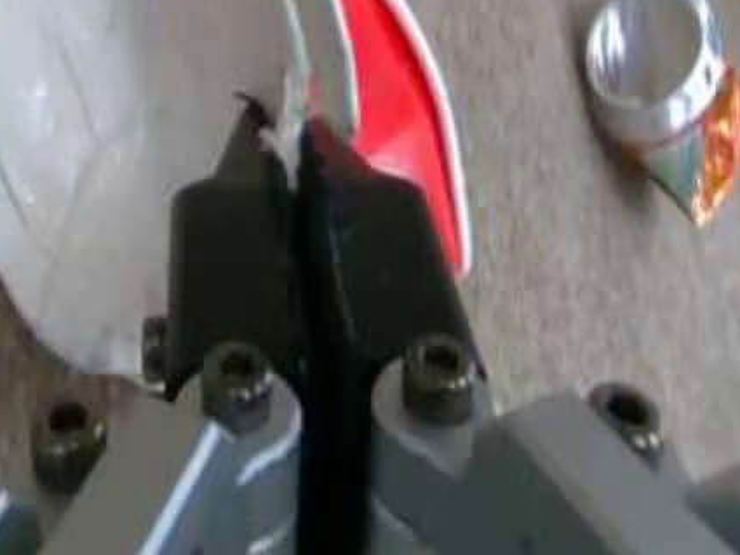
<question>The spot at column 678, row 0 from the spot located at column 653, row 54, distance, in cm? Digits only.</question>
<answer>1.8</answer>
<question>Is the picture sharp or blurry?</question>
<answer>The picture is rather blurry and lacks fine detail.</answer>
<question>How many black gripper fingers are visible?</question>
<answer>Two fingers</answer>
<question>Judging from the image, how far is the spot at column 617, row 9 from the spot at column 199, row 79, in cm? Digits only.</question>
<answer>26.6</answer>
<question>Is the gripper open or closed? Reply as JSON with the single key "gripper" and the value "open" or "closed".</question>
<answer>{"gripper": "closed"}</answer>
